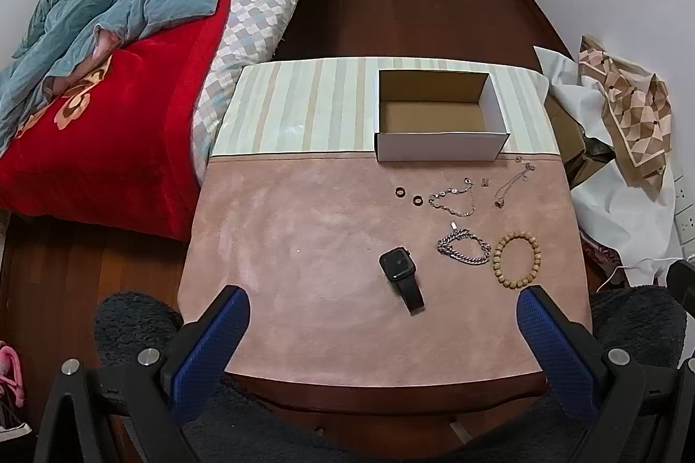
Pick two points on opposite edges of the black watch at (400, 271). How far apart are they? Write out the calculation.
Actual size ~ 8.0 cm
Opposite edges: (390, 250), (421, 310)
Apparent size = sqrt((421 - 390)**2 + (310 - 250)**2) = 68 px
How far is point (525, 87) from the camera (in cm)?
53.9
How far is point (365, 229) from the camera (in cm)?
42.1
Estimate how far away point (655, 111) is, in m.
0.655
